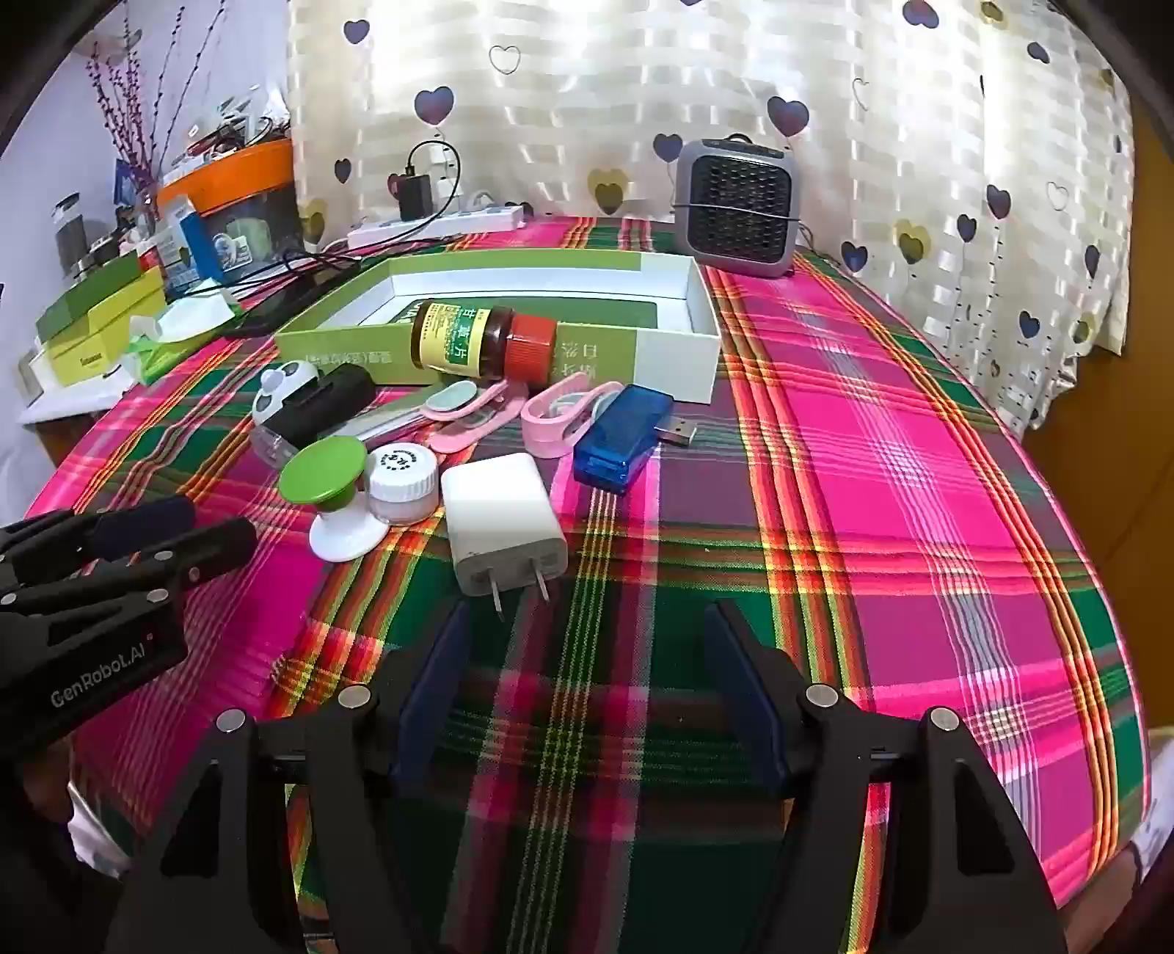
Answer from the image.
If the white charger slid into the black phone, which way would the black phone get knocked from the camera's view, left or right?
left
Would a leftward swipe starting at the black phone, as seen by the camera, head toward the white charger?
no
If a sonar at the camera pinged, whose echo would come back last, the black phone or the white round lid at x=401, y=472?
the black phone
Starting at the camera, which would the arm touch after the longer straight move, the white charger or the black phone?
the black phone
